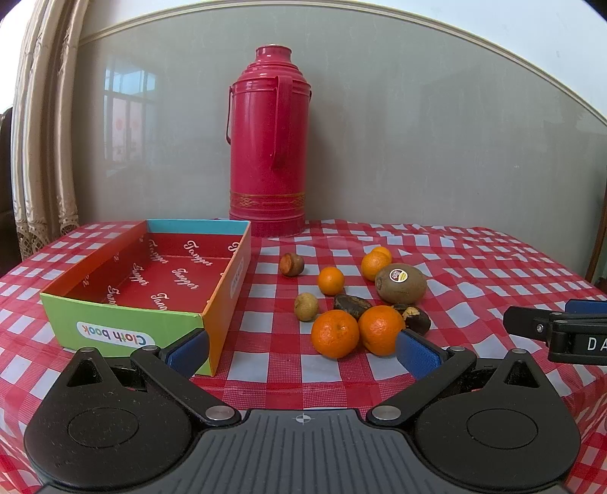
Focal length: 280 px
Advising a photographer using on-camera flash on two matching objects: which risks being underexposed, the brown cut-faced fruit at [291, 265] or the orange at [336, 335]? The brown cut-faced fruit
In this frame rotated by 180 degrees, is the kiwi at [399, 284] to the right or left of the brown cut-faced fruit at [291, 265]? Left
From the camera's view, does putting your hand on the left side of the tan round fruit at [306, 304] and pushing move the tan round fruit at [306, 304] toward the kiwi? Yes
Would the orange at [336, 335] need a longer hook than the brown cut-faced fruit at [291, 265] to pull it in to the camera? No
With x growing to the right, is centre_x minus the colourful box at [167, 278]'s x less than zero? No
